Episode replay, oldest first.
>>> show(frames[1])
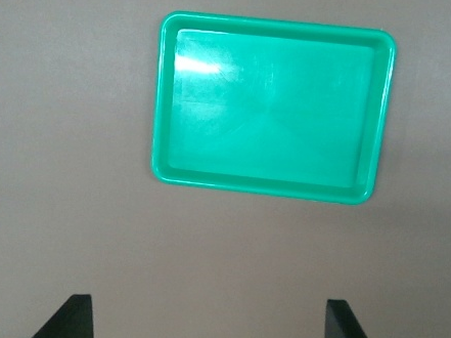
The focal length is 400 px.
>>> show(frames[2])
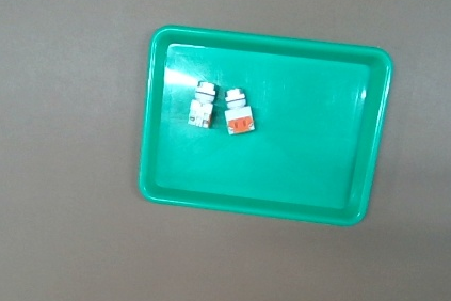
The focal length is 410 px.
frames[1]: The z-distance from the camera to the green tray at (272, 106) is 599 mm.
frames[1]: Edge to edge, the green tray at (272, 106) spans 335 mm.
